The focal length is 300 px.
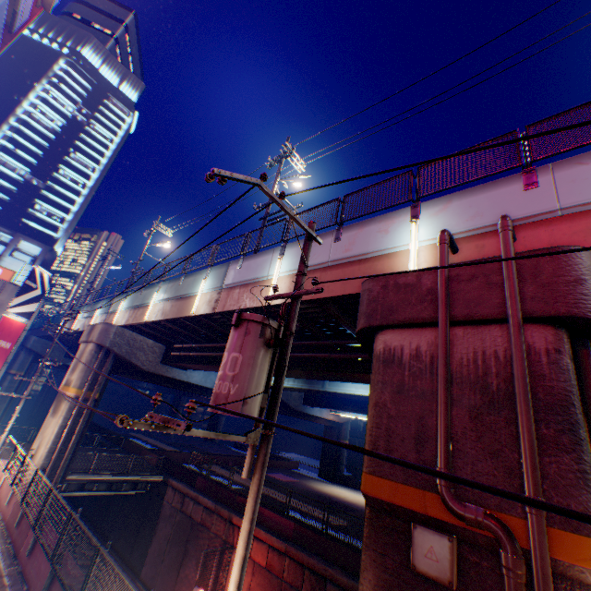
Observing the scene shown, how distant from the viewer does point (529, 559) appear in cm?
384

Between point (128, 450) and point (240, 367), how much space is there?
103 feet

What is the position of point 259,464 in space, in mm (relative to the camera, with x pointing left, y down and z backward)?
(609, 2829, -4934)

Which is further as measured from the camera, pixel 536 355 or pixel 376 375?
pixel 376 375

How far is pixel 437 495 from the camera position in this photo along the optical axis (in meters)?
4.68

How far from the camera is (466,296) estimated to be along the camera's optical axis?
18.4 feet

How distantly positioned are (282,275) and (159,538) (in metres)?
22.3

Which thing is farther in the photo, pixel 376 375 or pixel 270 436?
pixel 376 375

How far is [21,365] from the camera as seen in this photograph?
115 ft

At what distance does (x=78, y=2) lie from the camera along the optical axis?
220ft

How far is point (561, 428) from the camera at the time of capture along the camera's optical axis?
13.7 feet

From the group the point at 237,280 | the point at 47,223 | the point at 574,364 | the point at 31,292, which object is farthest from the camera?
the point at 47,223

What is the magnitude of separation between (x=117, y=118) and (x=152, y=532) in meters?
70.2

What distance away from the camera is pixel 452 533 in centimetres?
442

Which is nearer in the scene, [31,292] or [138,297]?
[138,297]

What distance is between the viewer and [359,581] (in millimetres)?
4969

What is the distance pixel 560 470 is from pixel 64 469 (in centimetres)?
2242

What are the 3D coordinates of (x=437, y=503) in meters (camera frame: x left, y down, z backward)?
(-2.22, 3.26, -4.63)

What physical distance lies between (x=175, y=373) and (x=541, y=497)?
71.5 ft

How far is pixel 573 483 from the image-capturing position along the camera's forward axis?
3889mm

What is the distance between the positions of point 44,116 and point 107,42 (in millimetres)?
30518

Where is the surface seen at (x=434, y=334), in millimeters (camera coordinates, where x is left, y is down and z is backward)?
(-2708, 765, -5758)

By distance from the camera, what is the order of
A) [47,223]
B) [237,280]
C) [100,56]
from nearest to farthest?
1. [237,280]
2. [47,223]
3. [100,56]
